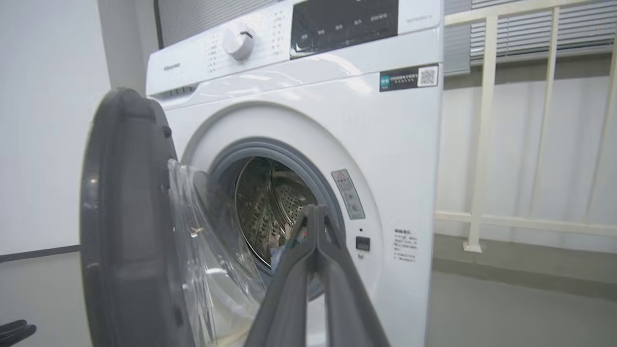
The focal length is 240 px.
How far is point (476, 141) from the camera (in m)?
0.90
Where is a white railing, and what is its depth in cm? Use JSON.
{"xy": [487, 15], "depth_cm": 71.1}
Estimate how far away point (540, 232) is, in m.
0.89
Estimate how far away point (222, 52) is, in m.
0.41
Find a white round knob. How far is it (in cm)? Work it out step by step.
Location: (238, 42)
Opposite edges: (228, 54), (248, 29)
Apparent span = sqrt((248 - 228)^2 + (54 - 29)^2) = 32 px
Real span: about 5.0 cm
Depth = focal length * real span / apparent span = 240 * 5.0 / 32 = 37.5 cm
